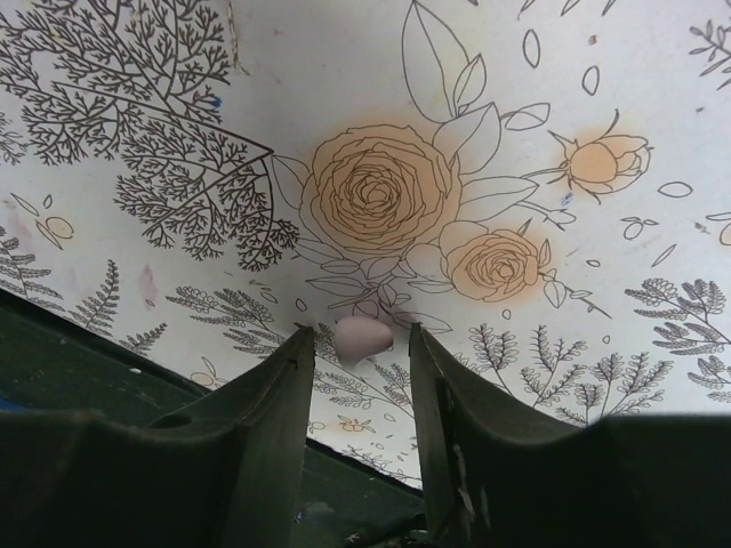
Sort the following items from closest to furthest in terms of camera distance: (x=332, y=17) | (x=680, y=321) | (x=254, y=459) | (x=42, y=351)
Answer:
(x=254, y=459)
(x=332, y=17)
(x=680, y=321)
(x=42, y=351)

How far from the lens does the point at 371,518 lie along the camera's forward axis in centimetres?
26.0

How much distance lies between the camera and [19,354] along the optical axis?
0.550 feet

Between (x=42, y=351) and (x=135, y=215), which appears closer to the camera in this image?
(x=135, y=215)

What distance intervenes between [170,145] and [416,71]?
61mm

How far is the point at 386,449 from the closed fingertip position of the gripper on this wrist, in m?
0.079

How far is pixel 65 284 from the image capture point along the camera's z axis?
0.460 feet

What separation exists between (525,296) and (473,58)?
0.240 ft

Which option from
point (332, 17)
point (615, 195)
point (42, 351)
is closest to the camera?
point (332, 17)

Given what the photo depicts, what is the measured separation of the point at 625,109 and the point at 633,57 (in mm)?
11

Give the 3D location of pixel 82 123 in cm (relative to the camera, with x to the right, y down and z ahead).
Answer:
(-6.7, -3.7, 10.6)

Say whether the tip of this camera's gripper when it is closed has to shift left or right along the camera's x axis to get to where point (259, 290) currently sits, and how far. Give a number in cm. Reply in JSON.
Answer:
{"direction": "left", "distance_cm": 3.2}

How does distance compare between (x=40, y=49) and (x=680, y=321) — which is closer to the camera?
(x=40, y=49)

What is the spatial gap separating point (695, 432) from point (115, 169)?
126mm

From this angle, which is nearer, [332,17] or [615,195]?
[332,17]

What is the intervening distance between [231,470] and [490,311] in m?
0.104

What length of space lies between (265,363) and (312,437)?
0.103m

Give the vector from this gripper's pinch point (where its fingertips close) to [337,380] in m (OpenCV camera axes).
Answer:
(-0.009, 0.019, 0.020)

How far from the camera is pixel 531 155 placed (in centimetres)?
10.8

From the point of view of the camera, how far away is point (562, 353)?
0.509 feet

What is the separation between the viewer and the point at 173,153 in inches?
4.34

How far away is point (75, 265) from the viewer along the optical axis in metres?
0.135

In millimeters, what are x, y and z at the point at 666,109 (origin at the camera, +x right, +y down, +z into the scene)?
(68, -38, 100)

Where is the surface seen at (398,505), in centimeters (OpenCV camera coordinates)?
(1.8, 12.6, 24.7)

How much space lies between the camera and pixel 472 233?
0.405 ft

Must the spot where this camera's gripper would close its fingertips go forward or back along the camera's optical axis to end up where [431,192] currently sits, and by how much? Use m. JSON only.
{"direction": "back", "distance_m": 0.034}

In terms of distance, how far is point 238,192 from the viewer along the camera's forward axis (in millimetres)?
117
